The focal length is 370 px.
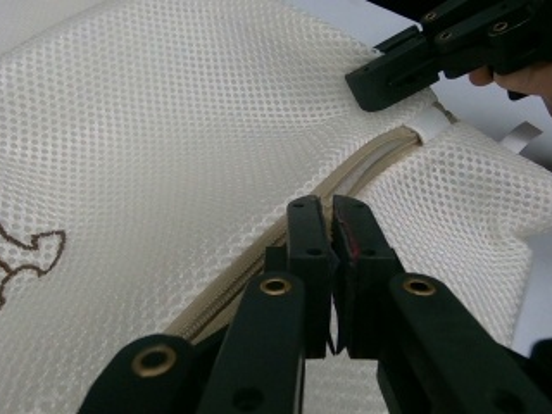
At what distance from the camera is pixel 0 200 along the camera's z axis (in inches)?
6.49

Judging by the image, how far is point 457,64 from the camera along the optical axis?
168 millimetres

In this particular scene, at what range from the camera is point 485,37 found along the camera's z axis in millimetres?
156

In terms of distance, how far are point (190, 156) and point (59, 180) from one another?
62 mm

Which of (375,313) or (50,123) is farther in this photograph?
(50,123)

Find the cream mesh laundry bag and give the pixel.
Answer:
(164, 147)

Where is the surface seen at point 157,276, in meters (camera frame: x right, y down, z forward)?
(-0.039, 0.023, 0.125)

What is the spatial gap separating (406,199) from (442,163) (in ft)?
0.084

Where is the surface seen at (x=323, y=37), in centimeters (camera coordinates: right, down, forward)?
(2.4, -8.6, 18.8)

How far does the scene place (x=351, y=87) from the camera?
7.35 inches

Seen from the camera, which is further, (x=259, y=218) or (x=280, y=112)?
(x=280, y=112)

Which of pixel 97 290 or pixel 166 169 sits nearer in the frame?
pixel 97 290

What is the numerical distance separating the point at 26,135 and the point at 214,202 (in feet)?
0.324

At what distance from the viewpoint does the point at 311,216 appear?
94 millimetres

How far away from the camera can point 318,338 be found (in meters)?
0.077

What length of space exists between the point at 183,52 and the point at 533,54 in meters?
0.169

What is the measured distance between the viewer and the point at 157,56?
0.203 metres

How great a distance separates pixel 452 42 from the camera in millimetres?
160
